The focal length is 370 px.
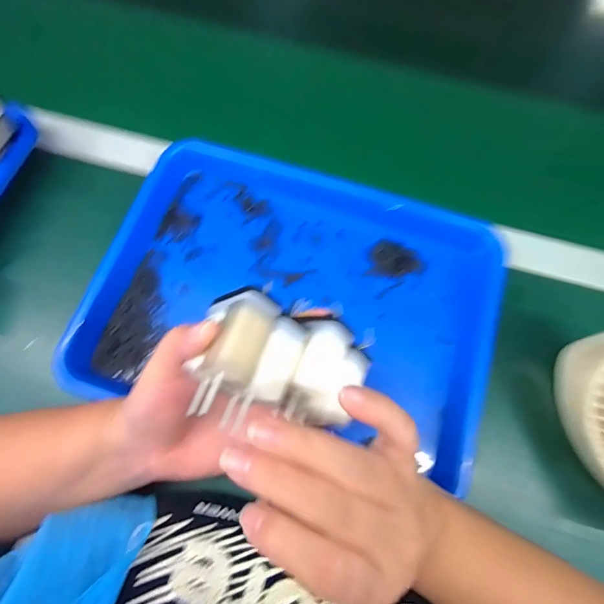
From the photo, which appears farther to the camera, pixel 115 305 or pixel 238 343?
pixel 115 305

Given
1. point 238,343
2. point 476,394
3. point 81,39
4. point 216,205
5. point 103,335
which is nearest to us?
point 238,343

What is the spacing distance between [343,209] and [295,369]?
0.677 ft

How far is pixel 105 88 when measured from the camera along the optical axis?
29.72 inches

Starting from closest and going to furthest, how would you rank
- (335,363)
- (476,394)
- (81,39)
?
(335,363)
(476,394)
(81,39)

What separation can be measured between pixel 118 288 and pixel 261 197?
0.519ft

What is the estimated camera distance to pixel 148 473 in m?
0.231

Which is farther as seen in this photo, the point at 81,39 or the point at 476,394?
the point at 81,39

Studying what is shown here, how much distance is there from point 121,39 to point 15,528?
83.9 cm

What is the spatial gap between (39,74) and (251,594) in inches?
34.25

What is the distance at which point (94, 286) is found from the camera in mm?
312

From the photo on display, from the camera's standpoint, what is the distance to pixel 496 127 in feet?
1.717

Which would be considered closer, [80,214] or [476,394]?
[476,394]

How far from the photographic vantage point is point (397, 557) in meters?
0.152

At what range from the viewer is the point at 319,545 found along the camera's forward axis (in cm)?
13.7

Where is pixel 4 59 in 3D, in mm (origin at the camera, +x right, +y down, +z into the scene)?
(-504, -412, 630)

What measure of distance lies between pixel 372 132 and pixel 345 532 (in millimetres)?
573

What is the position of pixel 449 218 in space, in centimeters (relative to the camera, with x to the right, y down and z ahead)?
(14.1, -7.9, 35.4)

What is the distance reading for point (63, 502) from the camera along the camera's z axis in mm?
227

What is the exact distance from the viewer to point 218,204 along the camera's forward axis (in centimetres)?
36.6

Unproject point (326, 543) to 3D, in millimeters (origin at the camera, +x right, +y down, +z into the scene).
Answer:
(9, 89, 138)

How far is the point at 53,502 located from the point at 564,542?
1.186 feet

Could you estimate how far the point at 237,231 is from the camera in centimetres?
35.7
